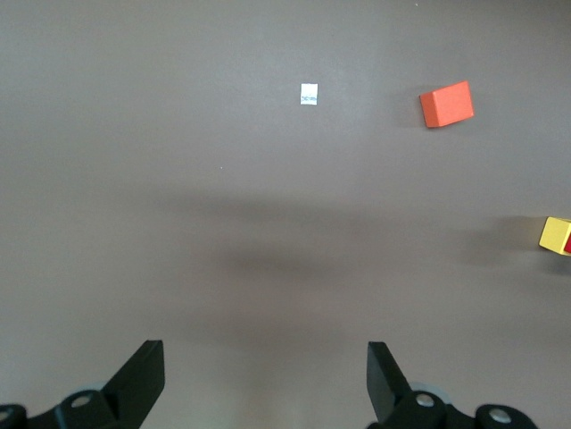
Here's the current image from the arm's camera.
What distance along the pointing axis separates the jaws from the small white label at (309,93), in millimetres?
around 364 millimetres
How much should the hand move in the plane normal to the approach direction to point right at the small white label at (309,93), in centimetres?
right by 4.0 centimetres and up by 21.5 centimetres
